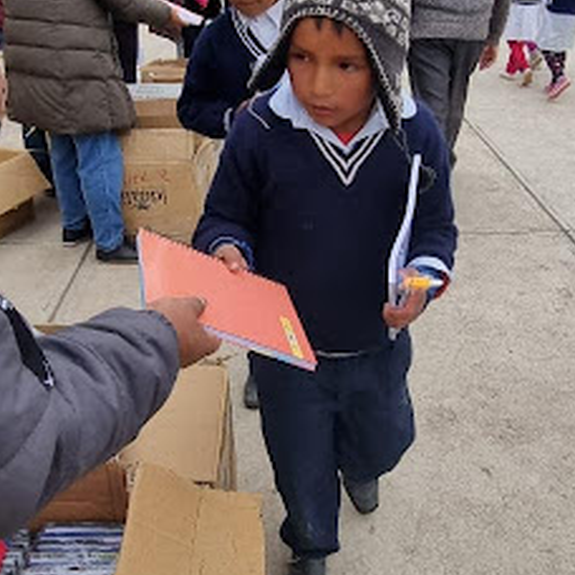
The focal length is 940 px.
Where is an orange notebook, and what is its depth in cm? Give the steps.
Pixel: (225, 298)
Edge pixels: (139, 245), (313, 354)
Span in pixels = √((313 - 139)² + (354 - 245)²) = 205 px
Actual span ≈ 26.8 cm
Depth = focal length × actual span / span in pixels = 940 × 26.8 / 205 = 122.9 cm
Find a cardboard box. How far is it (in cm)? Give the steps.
Pixel: (165, 447)
Edge pixels: (34, 528), (230, 399)
Span in pixels = √((230 - 34)² + (528 - 399)²) = 235 px
Actual span ≈ 40.9 cm
Depth = focal length × actual span / span in pixels = 940 × 40.9 / 235 = 163.6 cm
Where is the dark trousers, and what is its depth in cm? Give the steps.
Pixel: (331, 435)
Edge pixels: (286, 545), (404, 331)
Span in pixels = √((404 - 286)² + (545 - 331)²) = 244 px
Actual span ≈ 43.6 cm
Depth = focal length × actual span / span in pixels = 940 × 43.6 / 244 = 168.0 cm
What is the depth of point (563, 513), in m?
1.933
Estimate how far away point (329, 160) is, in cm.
145.8
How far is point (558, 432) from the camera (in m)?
2.173
